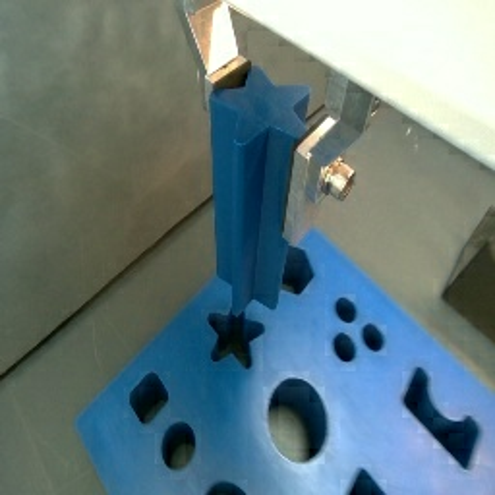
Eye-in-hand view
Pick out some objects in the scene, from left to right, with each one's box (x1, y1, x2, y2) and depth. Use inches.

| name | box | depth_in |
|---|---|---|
| blue board with holes | [77, 232, 495, 495] | 8.6 |
| dark metal block | [443, 207, 495, 340] | 11.8 |

